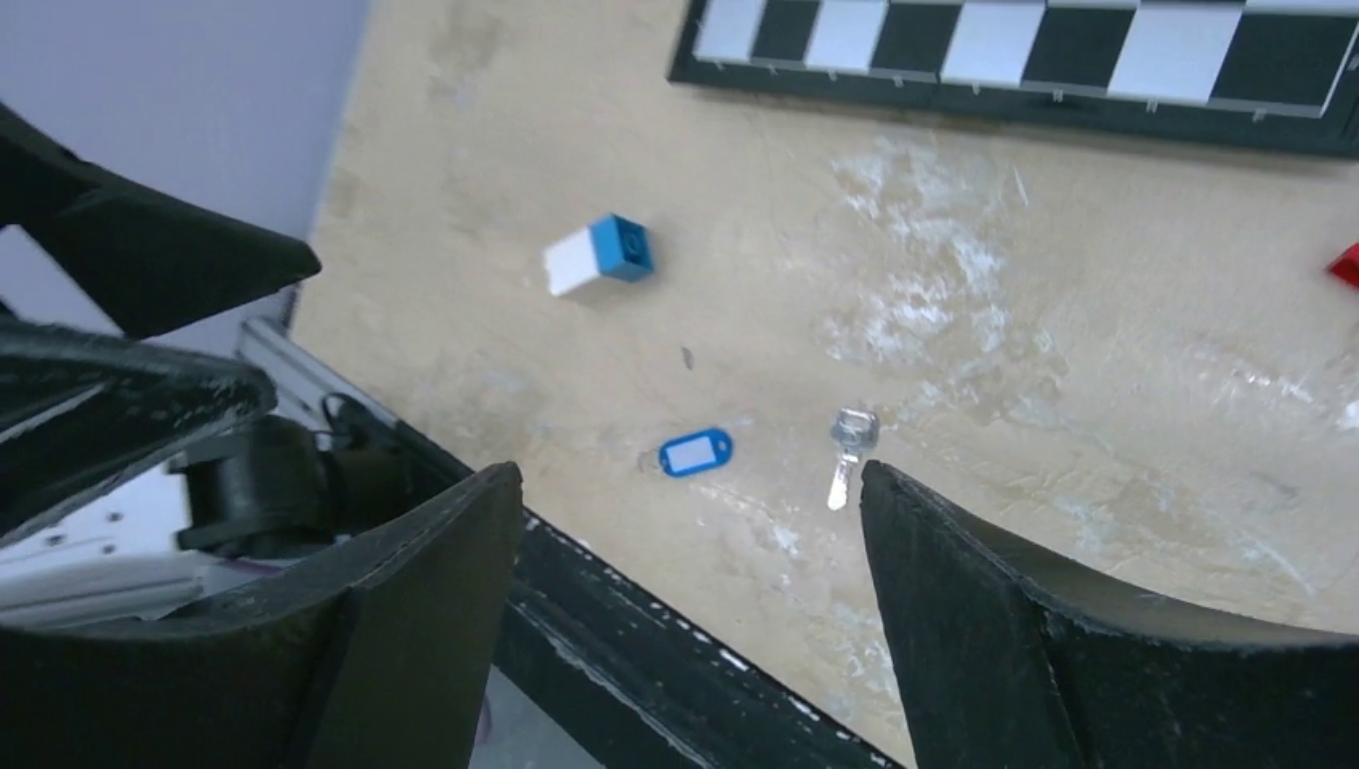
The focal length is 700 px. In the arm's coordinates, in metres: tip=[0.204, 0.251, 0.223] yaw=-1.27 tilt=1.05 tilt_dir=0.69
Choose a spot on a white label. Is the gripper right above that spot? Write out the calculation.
White label: pixel (694, 454)
Where the gripper would land: (942, 495)
Gap right in the picture ≈ -0.138 m
Gap up in the picture ≈ 0.022 m
Picture right, in the arm's axes = (cos(yaw), sin(yaw)) = (cos(-1.27), sin(-1.27)) = (0.296, -0.955)
Picture up, in the arm's axes = (-sin(yaw), cos(yaw)) = (0.955, 0.296)
Move = gap right * picture right + gap up * picture up = -0.138 * (0.296, -0.955) + 0.022 * (0.955, 0.296) = (-0.020, 0.138) m
Target = tip + move = (0.204, 0.251) + (-0.020, 0.138) = (0.184, 0.389) m
Length of the move = sqrt((-0.020)^2 + 0.138^2) = 0.139 m
Lined up (within 0.02 m)? 0.139 >= 0.02, so no
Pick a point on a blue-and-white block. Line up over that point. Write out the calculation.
Blue-and-white block: pixel (600, 255)
Where the gripper would land: (942, 495)
Gap right in the picture ≈ -0.181 m
Gap up in the picture ≈ 0.139 m
Picture right, in the arm's axes = (cos(yaw), sin(yaw)) = (cos(-1.27), sin(-1.27)) = (0.296, -0.955)
Picture up, in the arm's axes = (-sin(yaw), cos(yaw)) = (0.955, 0.296)
Move = gap right * picture right + gap up * picture up = -0.181 * (0.296, -0.955) + 0.139 * (0.955, 0.296) = (0.079, 0.214) m
Target = tip + move = (0.204, 0.251) + (0.079, 0.214) = (0.283, 0.465) m
Length of the move = sqrt(0.079^2 + 0.214^2) = 0.228 m
Lined up before moving (within 0.02 m)? 0.228 >= 0.02, so no
